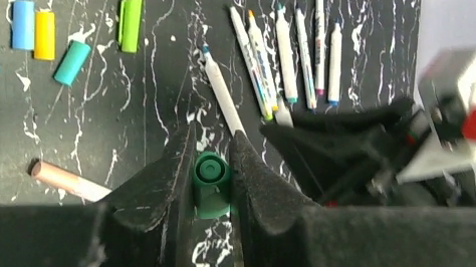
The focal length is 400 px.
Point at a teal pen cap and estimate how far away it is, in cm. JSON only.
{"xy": [78, 51], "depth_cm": 26.7}
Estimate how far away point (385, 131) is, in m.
0.250
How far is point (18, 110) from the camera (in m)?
0.252
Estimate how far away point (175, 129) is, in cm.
34.4
